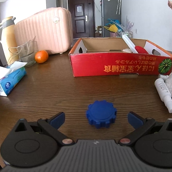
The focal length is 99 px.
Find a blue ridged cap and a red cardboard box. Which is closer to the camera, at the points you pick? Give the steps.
Blue ridged cap: pixel (101, 113), depth ≈ 16.2 cm
Red cardboard box: pixel (121, 66), depth ≈ 25.8 cm
Depths: 16.2 < 25.8
Answer: blue ridged cap
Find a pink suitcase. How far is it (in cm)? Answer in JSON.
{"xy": [44, 31], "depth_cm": 35.4}
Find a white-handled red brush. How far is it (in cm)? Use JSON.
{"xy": [133, 47], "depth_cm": 33.3}
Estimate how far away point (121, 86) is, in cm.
24.1
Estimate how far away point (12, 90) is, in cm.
24.5
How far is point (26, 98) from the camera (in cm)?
21.7
